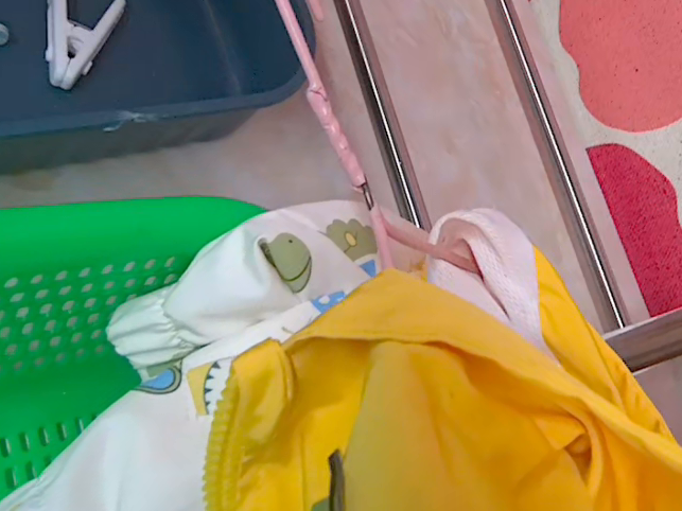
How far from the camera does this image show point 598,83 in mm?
616

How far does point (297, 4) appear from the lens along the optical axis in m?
0.395

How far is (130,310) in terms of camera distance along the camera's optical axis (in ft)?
0.913

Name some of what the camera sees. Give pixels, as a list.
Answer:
- jacket [443,423]
- hanger [291,13]

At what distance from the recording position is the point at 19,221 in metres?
0.245

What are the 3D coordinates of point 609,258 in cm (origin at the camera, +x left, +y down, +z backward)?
(-23.0, 0.1, -57.3)

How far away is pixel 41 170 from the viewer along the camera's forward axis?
352 millimetres

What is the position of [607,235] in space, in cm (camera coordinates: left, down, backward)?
(-23.3, -1.7, -58.3)

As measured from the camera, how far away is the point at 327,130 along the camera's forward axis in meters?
0.423

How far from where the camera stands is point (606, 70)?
0.609 meters

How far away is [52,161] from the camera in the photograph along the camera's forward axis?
34.5 cm

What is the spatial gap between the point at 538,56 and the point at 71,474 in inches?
20.39

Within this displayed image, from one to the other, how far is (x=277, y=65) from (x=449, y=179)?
0.150 meters

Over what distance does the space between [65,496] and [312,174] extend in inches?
9.22
